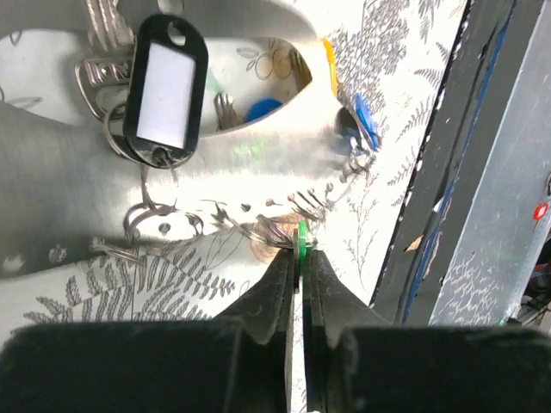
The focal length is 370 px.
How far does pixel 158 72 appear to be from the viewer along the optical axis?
0.374 feet

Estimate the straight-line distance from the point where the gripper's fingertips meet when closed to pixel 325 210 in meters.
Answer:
0.065

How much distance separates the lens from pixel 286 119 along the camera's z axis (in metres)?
0.163

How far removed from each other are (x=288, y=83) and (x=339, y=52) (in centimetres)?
3.6

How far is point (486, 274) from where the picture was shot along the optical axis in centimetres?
45.8

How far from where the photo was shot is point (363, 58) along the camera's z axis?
192 millimetres

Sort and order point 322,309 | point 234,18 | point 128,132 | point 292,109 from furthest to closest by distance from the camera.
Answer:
point 292,109 → point 234,18 → point 128,132 → point 322,309

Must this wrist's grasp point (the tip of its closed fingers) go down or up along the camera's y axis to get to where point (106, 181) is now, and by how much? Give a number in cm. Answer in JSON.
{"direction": "up", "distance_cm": 2.9}

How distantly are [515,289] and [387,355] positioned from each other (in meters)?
0.718

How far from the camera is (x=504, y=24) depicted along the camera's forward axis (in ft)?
0.905

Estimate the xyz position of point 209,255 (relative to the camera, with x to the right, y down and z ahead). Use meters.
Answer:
(-0.029, 0.022, 0.170)

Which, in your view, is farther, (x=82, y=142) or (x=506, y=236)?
(x=506, y=236)

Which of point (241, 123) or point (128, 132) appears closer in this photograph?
point (128, 132)

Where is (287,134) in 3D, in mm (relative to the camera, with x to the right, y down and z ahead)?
(6, -32, 167)

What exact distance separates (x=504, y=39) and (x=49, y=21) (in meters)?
0.313

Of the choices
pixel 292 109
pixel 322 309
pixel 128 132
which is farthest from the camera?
pixel 292 109

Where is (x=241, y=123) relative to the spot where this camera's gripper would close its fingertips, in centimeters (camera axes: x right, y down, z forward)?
(-2.6, -5.5, 0.9)

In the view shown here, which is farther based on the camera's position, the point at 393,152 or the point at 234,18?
the point at 393,152

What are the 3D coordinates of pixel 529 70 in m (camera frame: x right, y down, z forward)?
(0.249, -0.133, 0.339)

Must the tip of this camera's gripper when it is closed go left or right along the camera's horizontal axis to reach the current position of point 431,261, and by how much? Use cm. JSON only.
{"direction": "right", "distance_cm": 13.0}

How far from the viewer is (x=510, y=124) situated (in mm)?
346

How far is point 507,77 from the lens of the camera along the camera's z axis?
1.008 feet

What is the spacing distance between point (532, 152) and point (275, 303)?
469 mm

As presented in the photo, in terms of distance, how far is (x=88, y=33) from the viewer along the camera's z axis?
0.379 ft

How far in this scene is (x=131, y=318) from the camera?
155 millimetres

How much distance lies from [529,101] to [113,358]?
451 mm

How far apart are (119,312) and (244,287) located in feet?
0.198
